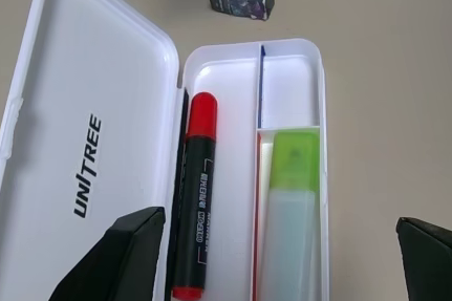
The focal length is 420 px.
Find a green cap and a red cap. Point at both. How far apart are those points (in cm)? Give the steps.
Green cap: at (296, 157), depth ≈ 23.1 cm
Red cap: at (205, 104), depth ≈ 25.2 cm
Offset across the image ≈ 6.4 cm
Depth offset = 25.2 - 23.1 = 2.1 cm
Total distance = √(offset across the image² + depth offset²) = √(6.4² + 2.1²) = 6.7 cm
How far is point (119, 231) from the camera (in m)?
0.10
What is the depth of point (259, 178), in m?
0.24
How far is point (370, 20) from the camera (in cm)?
26.5
